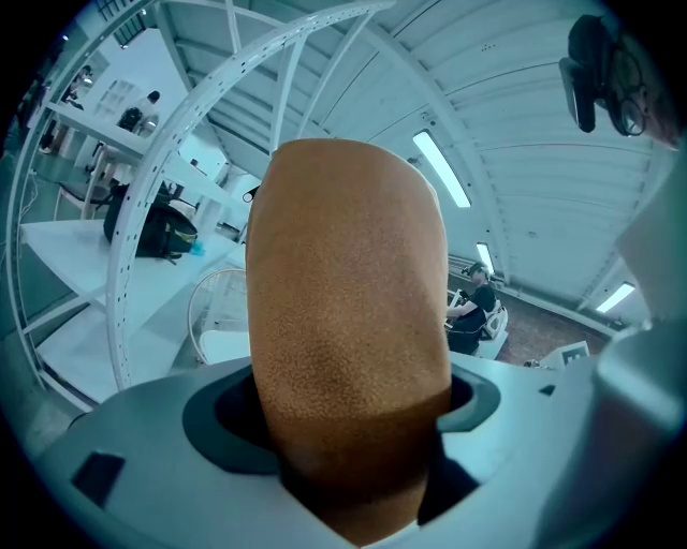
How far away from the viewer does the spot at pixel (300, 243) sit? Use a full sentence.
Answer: As far as I can tell, the spot at pixel (300, 243) is 7 centimeters from the camera.
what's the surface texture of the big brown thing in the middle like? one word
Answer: pebbled
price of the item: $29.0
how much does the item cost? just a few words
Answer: $29.0
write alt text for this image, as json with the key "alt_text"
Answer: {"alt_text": "fisheye view of a large brown object held up close to the camera in a room with white curved frames, ceiling lights and a person seated in the background"}
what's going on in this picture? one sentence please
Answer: a fisheye view of a bright workshop-like room with a big brown, finely textured object filling the middle, white curved frames on the left and a few people around the edges.
